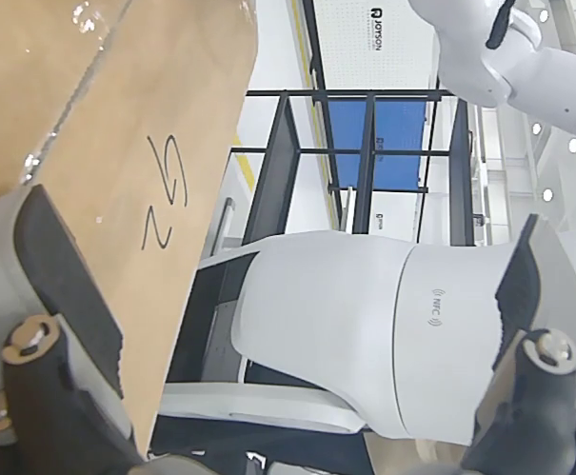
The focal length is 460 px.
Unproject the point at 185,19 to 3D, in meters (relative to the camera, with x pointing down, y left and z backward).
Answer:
(-0.089, 0.042, -0.180)

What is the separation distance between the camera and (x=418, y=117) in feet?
12.156

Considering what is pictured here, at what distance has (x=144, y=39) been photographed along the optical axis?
152mm

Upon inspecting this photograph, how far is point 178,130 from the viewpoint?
7.26 inches

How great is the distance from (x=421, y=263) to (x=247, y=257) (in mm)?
260

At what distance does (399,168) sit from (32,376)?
362.7cm

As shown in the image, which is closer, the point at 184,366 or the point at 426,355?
the point at 426,355

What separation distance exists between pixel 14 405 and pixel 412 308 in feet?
1.403

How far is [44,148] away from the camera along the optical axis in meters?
0.107

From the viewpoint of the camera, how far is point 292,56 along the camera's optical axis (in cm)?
327.4

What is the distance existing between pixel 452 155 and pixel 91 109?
1738mm

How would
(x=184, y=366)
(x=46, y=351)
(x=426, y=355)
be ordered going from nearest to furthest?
(x=46, y=351), (x=426, y=355), (x=184, y=366)

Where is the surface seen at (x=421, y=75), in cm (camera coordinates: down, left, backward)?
(-126.2, -104.2, -344.0)

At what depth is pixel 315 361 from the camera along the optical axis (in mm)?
487

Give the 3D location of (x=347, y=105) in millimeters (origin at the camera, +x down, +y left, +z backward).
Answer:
(-1075, -480, -3635)

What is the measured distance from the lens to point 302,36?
3.296m

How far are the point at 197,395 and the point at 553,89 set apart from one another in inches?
21.78

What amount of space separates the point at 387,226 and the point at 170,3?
412.8 centimetres

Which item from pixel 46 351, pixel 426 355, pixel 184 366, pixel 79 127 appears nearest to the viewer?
pixel 46 351

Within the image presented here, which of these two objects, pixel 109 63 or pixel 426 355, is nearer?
pixel 109 63

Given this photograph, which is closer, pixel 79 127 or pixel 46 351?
pixel 46 351

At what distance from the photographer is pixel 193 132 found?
19.9cm

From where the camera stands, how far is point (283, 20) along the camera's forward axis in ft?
9.943
